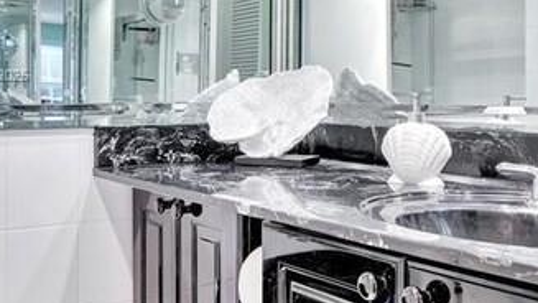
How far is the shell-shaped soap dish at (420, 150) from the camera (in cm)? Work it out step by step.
Endpoints: (414, 117), (414, 192)
Physical size ≈ 16.0 cm
Size in pixels = 192 − 117 = 75 px
Focal length ≈ 710 px
Depth = focal length × physical size ÷ size in pixels = 710 × 16.0 ÷ 75 = 151.5 cm
